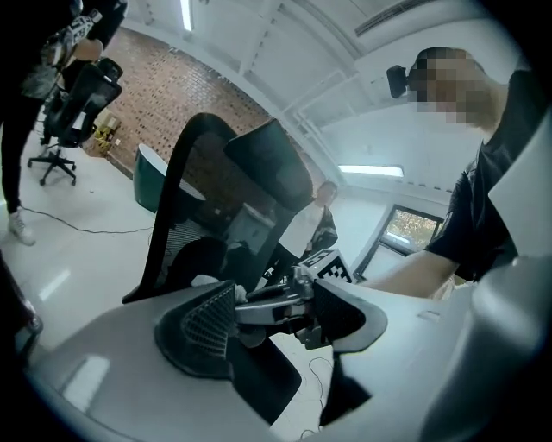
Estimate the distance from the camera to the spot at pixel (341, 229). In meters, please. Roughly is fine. about 2.7 m
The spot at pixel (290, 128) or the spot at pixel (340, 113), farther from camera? the spot at pixel (290, 128)
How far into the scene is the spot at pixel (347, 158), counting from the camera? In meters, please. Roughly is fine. about 2.4 m
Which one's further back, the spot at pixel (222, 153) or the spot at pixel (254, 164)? the spot at pixel (254, 164)
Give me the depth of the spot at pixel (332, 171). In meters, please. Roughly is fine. about 2.9 m
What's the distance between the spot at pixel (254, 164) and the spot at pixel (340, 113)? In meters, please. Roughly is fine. about 2.2 m
